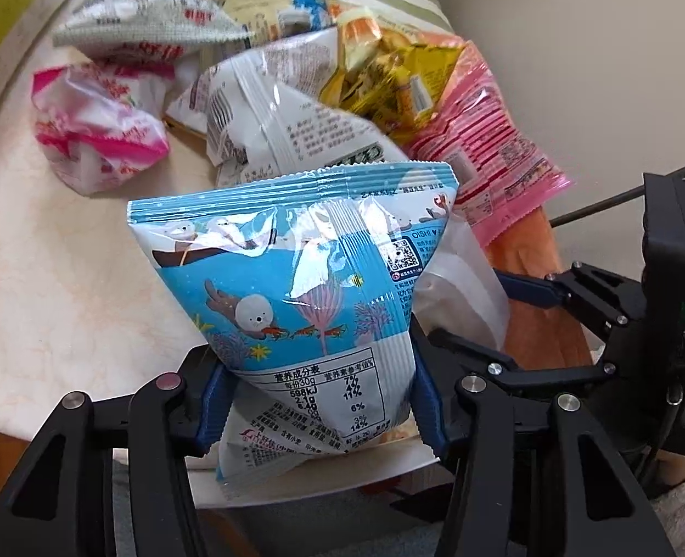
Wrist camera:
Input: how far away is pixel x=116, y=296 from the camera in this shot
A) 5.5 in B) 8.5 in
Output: A)
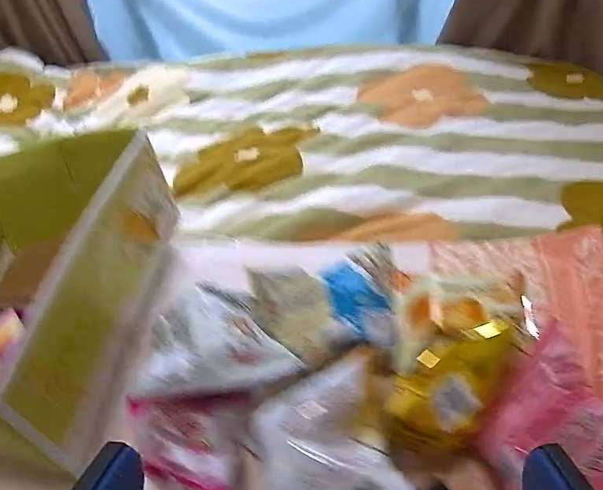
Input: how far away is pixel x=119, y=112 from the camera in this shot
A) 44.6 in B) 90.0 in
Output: A)
